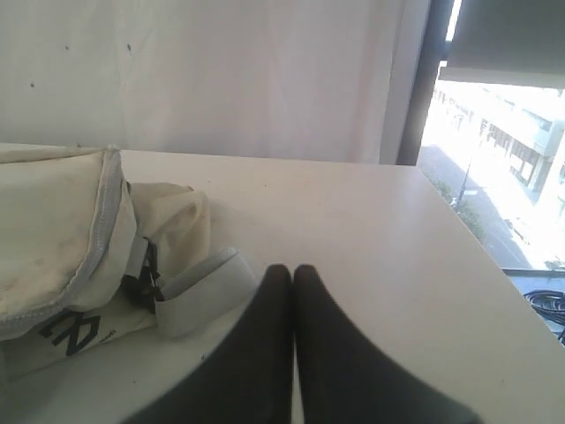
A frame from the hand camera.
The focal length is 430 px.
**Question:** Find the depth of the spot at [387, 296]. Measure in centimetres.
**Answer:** 44

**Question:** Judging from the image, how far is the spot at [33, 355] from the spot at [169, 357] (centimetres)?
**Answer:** 10

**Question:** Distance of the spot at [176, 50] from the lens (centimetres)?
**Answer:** 71

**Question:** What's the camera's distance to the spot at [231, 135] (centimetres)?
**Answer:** 78

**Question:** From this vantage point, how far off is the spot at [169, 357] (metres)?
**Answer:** 0.35

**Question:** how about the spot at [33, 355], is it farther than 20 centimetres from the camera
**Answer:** Yes

